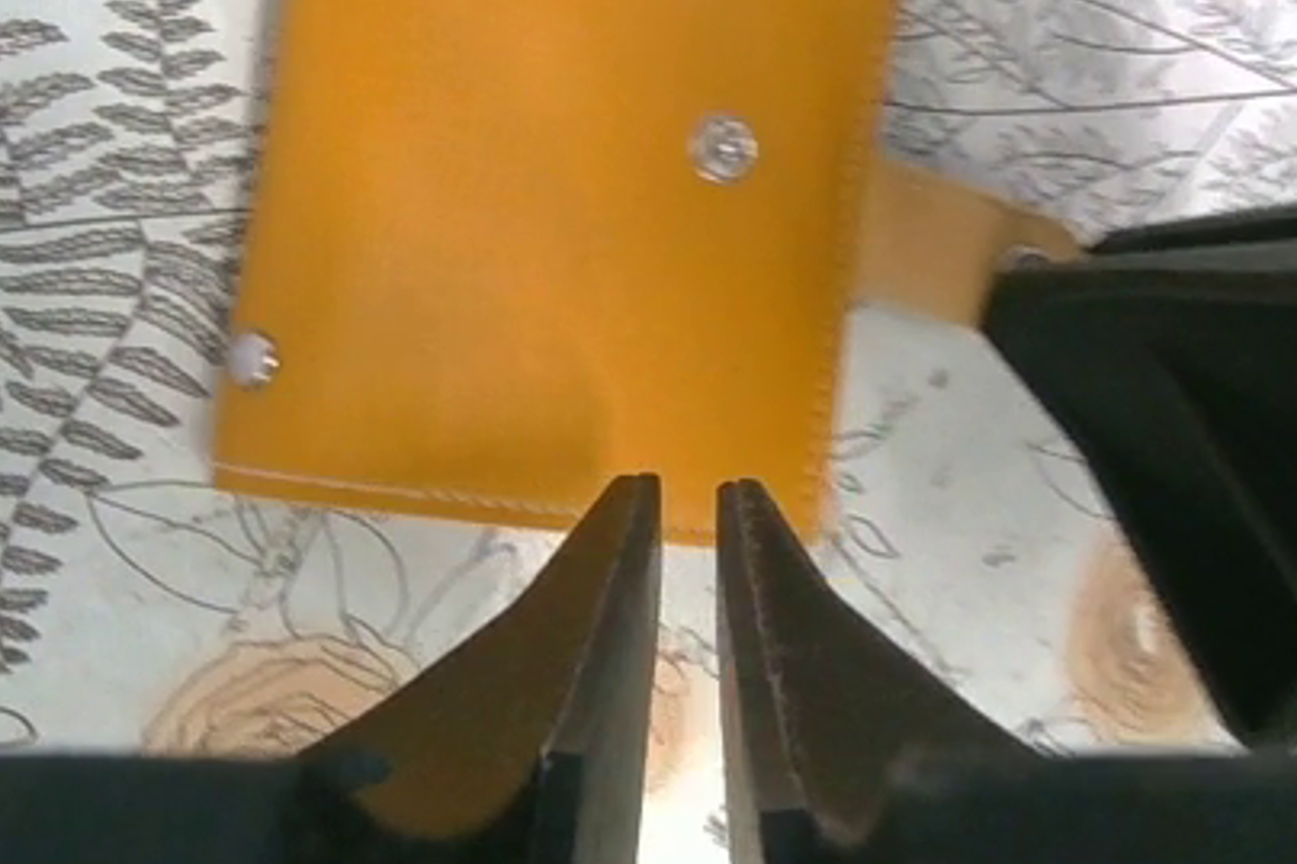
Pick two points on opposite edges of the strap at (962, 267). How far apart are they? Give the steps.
Physical size ≈ 2.1 cm
Opposite edges: (950, 319), (981, 191)
Size in the image = √((981 - 950)² + (319 - 191)²) = 132 px
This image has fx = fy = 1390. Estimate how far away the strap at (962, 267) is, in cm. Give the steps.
Distance from the camera = focal length · physical size / size in the image = 1390 · 2.1 / 132 = 22.1 cm
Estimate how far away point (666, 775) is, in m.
0.195
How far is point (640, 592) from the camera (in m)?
0.130
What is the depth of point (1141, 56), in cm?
23.9
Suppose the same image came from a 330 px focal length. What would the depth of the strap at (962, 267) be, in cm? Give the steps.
Distance from the camera = focal length · physical size / size in the image = 330 · 2.1 / 132 = 5.2 cm
